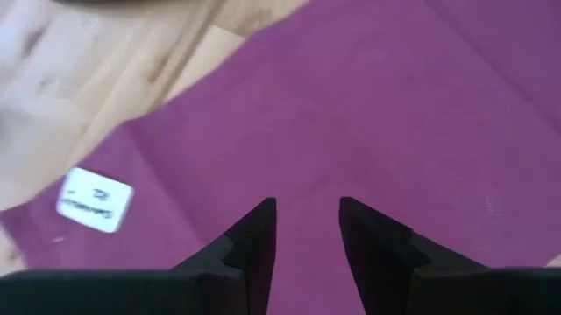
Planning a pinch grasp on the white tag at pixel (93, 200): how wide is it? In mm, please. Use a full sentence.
The white tag at pixel (93, 200) measures 36 millimetres across.

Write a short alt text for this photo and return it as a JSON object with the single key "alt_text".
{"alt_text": "A purple cloth with a small white label lies on a light wooden surface, with dark gripper fingers in the foreground."}

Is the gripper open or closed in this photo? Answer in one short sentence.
The gripper is open.

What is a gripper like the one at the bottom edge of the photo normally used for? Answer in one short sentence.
It is normally used for grasping and holding objects.

